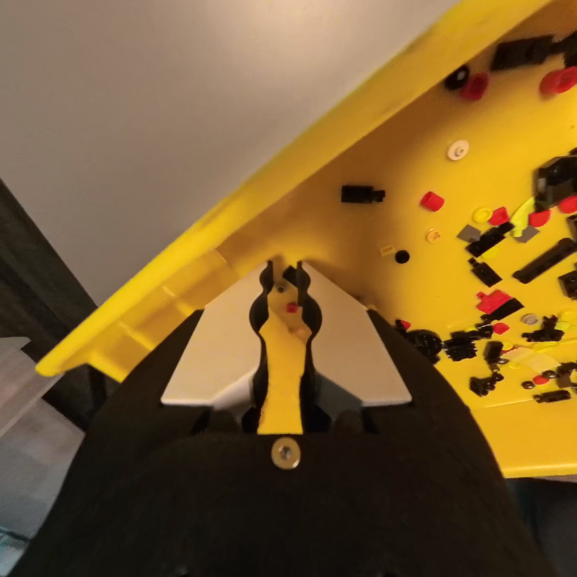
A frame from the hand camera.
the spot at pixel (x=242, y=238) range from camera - 6.0 inches
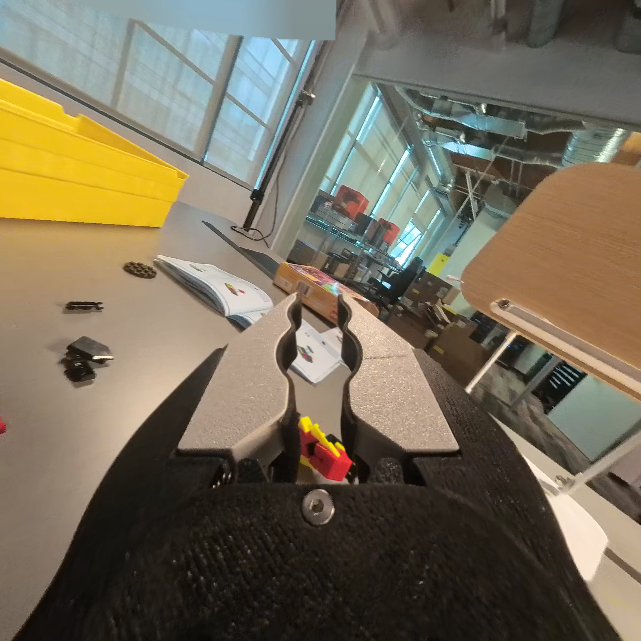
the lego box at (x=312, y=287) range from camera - 19.0 inches
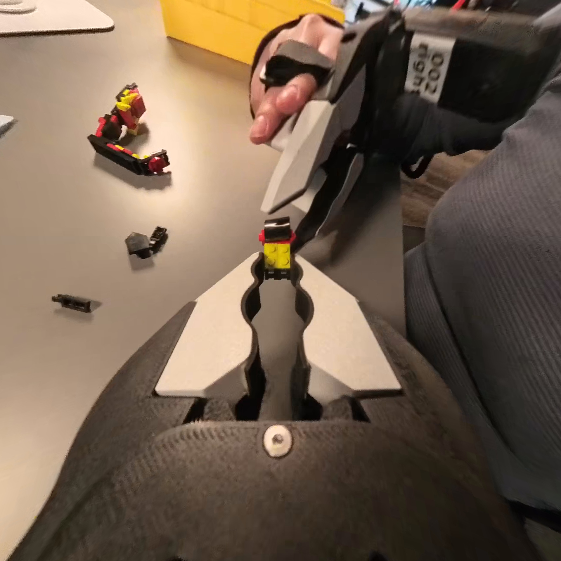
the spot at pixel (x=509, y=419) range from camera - 7.5 inches
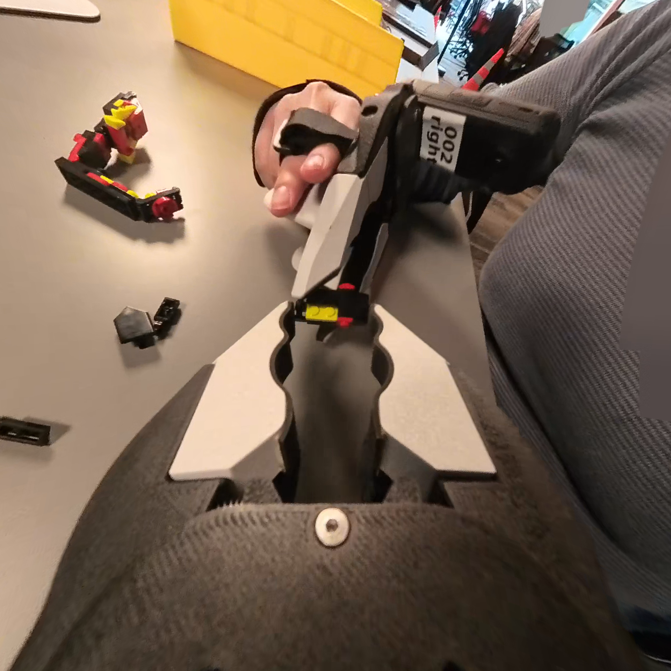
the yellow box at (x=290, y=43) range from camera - 13.8 inches
